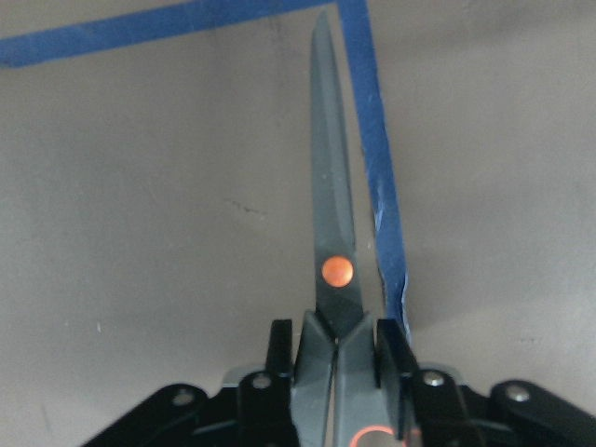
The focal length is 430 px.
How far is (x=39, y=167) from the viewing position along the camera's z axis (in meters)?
0.165

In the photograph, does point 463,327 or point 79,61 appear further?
point 463,327

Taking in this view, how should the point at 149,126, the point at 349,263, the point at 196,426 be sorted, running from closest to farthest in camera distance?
the point at 196,426 → the point at 349,263 → the point at 149,126

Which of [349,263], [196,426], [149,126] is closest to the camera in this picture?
[196,426]

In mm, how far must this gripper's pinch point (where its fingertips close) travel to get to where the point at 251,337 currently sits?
39

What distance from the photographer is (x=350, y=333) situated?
0.475 ft

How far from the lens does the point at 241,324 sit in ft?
0.585

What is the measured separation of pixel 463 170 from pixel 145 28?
130mm

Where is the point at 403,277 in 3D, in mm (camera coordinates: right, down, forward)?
(41, 22, 173)

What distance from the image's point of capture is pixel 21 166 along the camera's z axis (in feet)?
0.542

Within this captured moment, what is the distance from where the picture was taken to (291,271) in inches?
6.85

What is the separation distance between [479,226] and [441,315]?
39 millimetres

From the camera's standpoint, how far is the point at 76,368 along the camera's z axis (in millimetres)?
182

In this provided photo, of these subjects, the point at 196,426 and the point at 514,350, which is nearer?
the point at 196,426

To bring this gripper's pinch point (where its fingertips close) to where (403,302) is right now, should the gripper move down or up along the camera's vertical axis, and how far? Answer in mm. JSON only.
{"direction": "up", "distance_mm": 26}

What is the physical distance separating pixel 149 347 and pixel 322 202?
0.099m

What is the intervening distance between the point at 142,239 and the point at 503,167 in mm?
144

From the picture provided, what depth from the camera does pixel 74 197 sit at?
16.8 centimetres

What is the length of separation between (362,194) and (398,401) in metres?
0.076

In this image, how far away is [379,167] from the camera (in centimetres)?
16.5

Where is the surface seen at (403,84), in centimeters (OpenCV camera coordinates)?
(3.8, -5.1, 16.0)

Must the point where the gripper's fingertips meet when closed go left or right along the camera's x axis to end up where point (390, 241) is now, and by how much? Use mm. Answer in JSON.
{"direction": "right", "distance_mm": 23}

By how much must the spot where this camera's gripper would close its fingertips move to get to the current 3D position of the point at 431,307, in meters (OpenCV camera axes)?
(0.041, -0.023, 0.016)

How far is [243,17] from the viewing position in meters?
0.156

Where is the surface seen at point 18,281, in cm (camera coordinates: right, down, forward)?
(-11.5, 2.4, 17.4)

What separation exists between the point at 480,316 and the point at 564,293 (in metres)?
0.035
